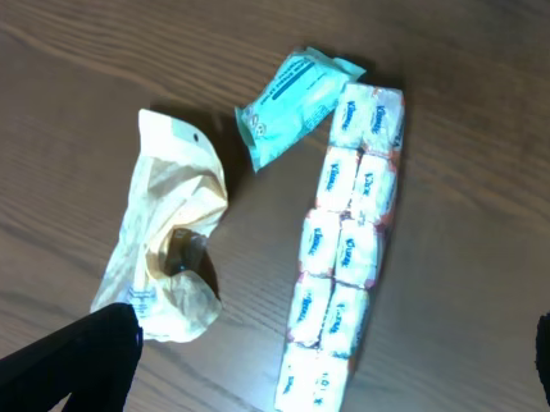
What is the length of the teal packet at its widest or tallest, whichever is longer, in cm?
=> 11.2
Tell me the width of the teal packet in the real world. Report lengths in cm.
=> 5.7
